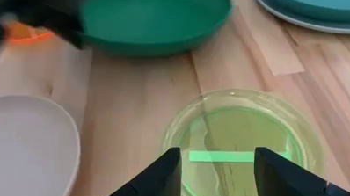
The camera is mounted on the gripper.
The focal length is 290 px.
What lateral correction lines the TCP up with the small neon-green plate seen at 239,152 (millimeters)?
32 to the right
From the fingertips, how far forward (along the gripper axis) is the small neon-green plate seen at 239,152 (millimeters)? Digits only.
150
